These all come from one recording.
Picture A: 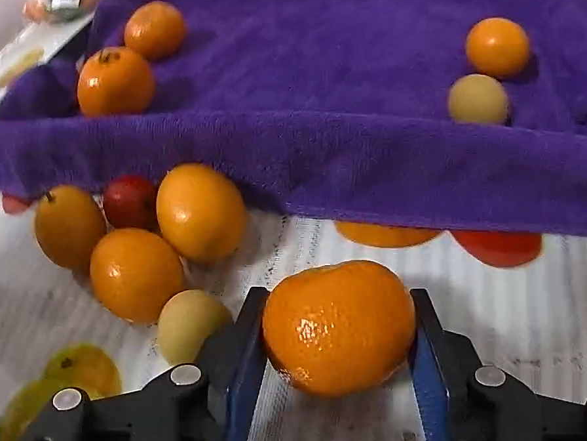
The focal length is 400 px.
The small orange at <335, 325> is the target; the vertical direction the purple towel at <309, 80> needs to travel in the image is down.
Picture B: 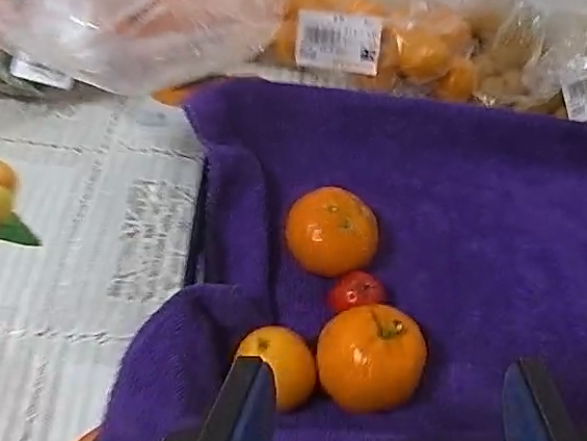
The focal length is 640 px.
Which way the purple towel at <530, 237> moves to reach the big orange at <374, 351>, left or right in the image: left.
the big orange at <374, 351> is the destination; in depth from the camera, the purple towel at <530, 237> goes closer
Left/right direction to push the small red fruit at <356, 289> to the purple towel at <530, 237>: right.
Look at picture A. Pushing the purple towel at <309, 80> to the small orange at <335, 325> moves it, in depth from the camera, closer
